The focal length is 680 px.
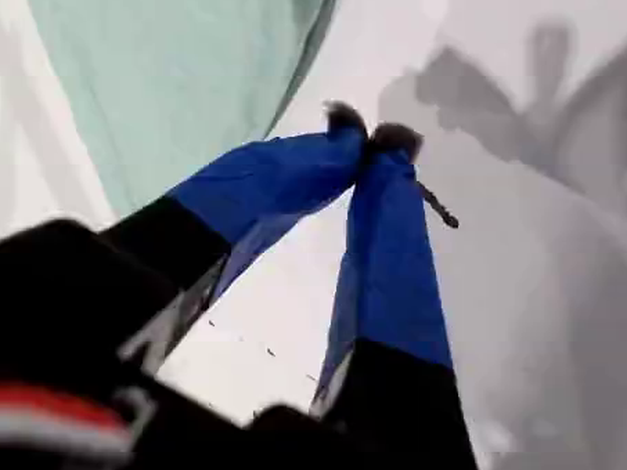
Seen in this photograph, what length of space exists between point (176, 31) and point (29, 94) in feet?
0.593

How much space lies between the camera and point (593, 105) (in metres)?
0.158

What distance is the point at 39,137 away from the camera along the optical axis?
41.9cm

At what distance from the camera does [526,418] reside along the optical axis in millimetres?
189

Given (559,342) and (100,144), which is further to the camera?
(100,144)

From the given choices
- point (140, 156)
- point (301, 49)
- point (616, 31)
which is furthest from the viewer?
point (140, 156)

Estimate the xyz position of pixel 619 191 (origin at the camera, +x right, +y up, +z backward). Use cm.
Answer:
(7.2, 1.0, -15.7)

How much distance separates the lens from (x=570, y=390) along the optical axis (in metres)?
0.177

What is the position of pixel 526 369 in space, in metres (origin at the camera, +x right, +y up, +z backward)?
(0.059, -0.037, -0.185)

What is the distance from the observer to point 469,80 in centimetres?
18.1

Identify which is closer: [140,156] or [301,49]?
[301,49]

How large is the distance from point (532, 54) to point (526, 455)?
11.1cm

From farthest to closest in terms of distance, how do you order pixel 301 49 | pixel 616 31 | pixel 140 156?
pixel 140 156, pixel 301 49, pixel 616 31

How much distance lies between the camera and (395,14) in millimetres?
196

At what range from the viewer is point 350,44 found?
0.210 metres

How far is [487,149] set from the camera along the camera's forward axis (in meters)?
0.180

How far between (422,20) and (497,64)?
28 mm

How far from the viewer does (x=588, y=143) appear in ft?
0.525

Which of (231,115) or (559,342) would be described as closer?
(559,342)

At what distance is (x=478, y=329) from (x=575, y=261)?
3.8 cm

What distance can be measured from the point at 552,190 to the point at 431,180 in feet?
0.125

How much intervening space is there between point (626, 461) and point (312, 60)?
15.1 cm

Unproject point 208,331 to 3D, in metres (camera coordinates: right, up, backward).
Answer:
(-0.047, -0.043, -0.309)
